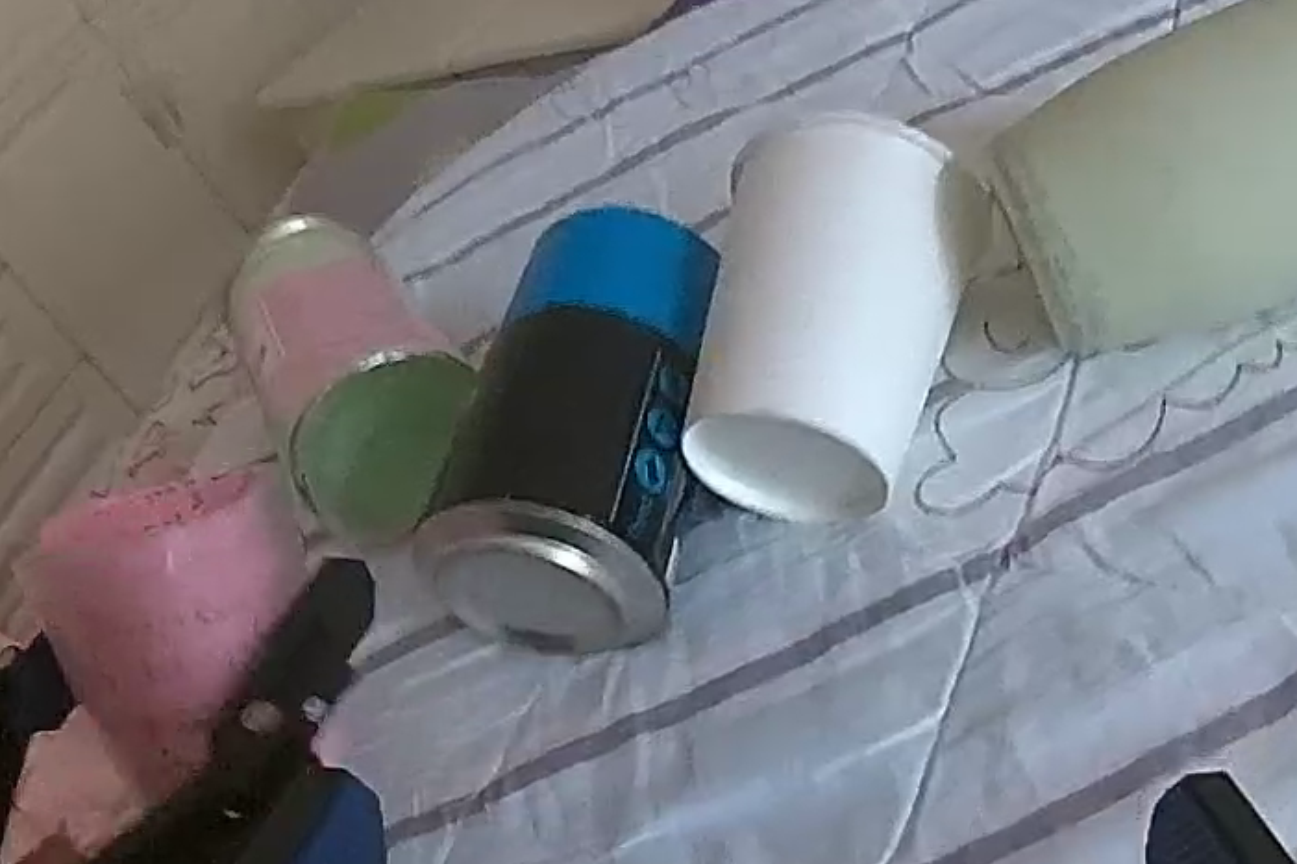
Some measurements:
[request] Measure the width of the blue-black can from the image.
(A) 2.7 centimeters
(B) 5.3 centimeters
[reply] (B)
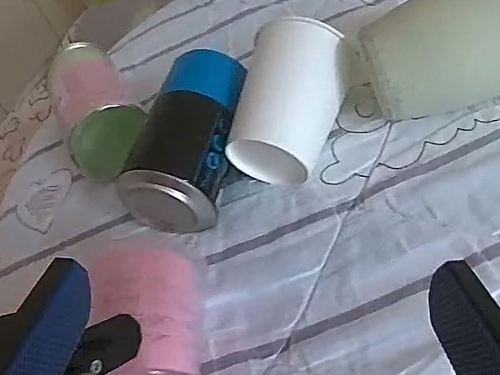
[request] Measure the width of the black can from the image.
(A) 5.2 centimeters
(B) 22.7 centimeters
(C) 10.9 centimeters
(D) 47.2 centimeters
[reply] (A)
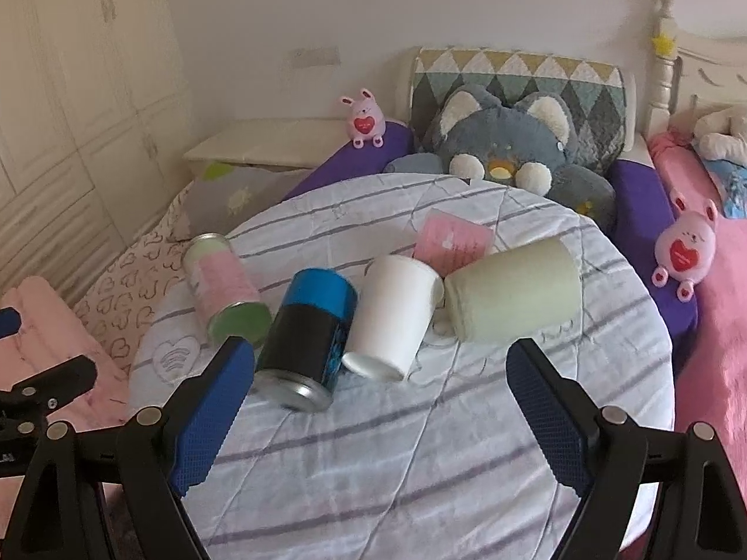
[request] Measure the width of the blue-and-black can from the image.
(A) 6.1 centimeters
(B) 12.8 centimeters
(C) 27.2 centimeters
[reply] (A)
